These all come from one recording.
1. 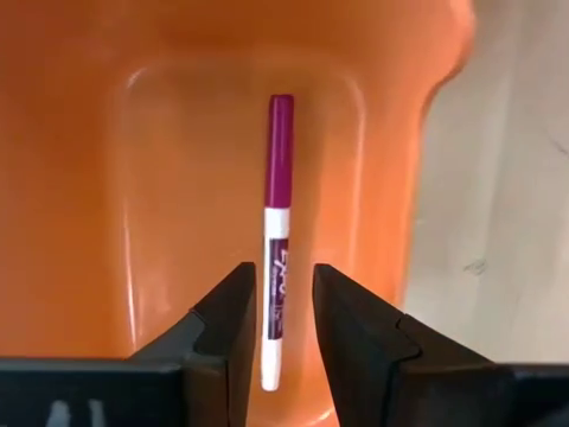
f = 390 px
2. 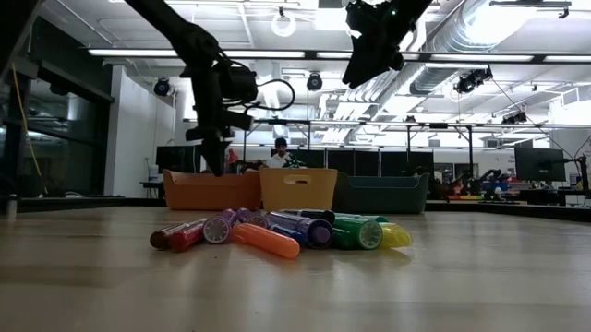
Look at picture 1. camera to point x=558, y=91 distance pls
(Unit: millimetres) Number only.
152
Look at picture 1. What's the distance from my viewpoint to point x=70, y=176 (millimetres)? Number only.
149
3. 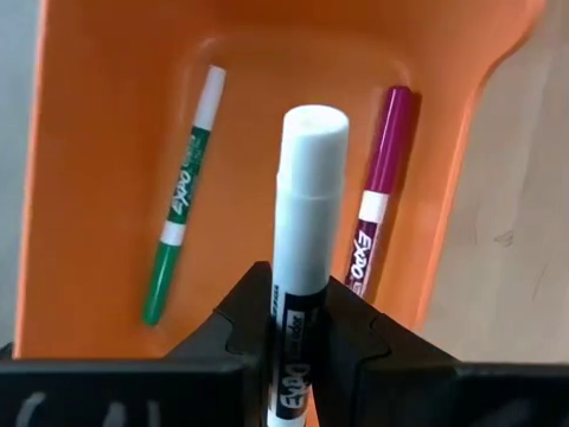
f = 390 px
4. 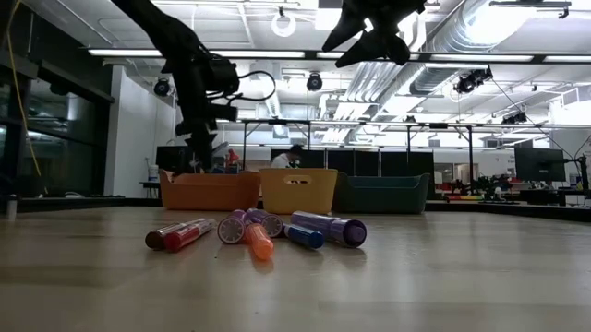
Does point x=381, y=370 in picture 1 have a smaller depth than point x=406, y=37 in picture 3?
yes
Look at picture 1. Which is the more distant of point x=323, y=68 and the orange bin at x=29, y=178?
point x=323, y=68
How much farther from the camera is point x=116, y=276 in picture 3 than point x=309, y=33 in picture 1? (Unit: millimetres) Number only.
32
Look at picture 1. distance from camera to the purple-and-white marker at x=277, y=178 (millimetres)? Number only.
159
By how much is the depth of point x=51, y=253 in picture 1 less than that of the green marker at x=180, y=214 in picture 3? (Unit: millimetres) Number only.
42
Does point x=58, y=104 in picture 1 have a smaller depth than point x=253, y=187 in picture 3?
yes
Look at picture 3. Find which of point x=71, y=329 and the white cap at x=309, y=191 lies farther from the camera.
point x=71, y=329
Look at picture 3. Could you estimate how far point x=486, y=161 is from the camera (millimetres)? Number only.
175
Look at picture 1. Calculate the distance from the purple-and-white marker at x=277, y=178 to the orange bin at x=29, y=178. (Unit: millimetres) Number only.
93
